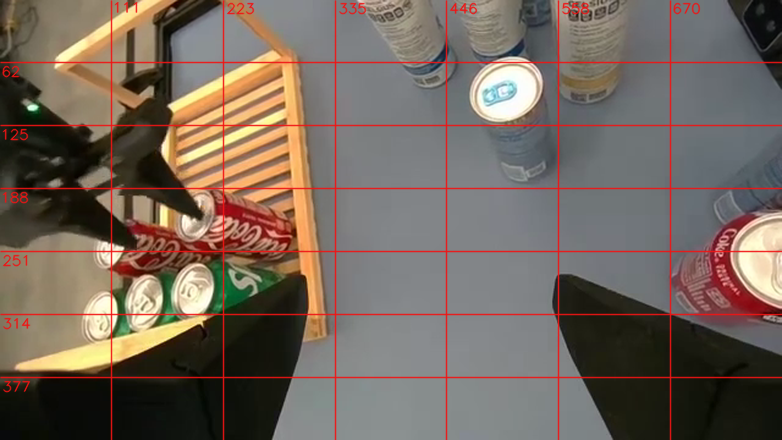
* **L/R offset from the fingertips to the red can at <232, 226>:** Left by 17 cm
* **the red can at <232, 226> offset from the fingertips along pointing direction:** 27 cm
